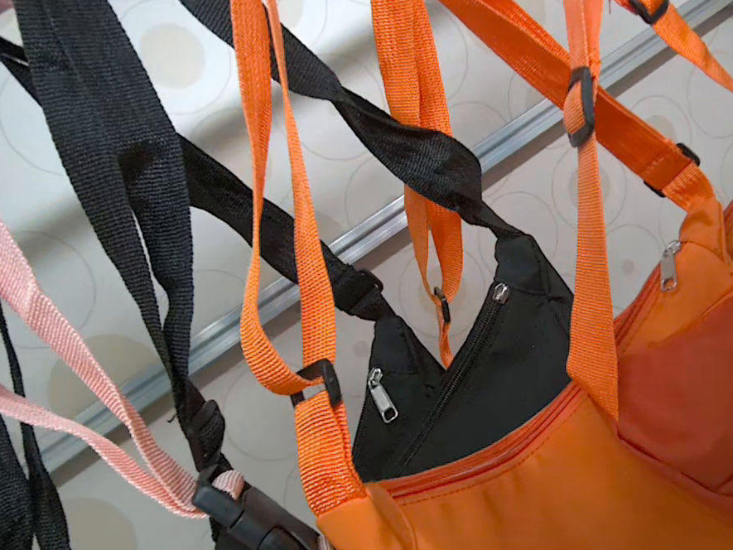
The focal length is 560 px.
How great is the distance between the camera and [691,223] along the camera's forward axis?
0.307m

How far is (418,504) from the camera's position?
23.6 centimetres

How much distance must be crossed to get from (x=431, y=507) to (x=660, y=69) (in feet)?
2.127

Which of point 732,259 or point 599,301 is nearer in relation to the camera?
point 599,301

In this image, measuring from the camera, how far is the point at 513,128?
62.2 centimetres

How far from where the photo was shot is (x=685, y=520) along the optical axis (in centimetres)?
25.1

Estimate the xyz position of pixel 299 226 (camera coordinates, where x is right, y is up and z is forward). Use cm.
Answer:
(-2.4, 1.8, 23.2)

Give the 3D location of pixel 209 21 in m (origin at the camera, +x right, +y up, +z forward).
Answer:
(-0.062, 0.100, 0.258)

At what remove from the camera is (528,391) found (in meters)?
0.327

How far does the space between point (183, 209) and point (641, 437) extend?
22.4 centimetres

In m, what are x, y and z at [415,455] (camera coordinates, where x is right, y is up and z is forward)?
(0.032, -0.106, 0.345)

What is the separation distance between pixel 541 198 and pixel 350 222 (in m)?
0.232

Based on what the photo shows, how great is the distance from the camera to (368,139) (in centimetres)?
27.1

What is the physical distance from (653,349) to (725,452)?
5.8 cm

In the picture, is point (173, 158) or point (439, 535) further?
point (173, 158)

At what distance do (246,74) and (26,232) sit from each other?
463mm

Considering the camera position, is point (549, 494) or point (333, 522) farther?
point (549, 494)

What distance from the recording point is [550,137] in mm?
651

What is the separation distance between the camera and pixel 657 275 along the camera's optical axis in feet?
0.988

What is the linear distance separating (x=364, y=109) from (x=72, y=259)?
0.450 metres

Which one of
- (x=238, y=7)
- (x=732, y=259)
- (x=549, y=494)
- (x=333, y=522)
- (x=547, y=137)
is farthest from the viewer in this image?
(x=547, y=137)

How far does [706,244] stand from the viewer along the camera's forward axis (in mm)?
293

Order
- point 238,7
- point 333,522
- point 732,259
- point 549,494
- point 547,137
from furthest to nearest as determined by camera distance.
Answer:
point 547,137, point 732,259, point 549,494, point 238,7, point 333,522
